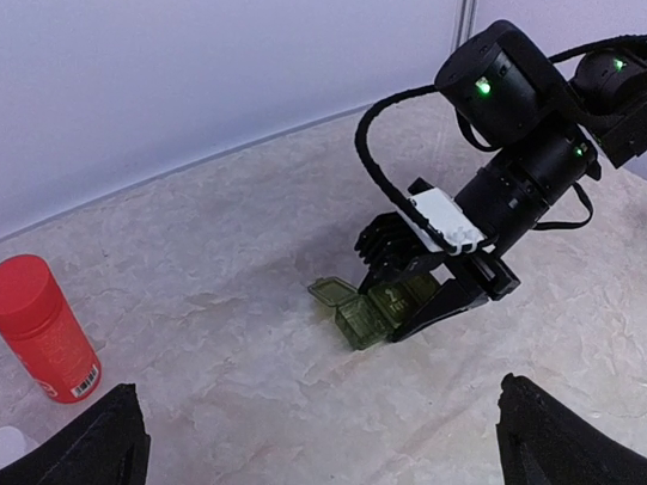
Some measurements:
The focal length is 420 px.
required vertical gripper shift to the white cap, wrist frame: down by 4.4 in
distance, fingertips to the red bottle: 7.8 in
the white cap left-right relation to gripper: left
the white cap z-depth: 6.6 in
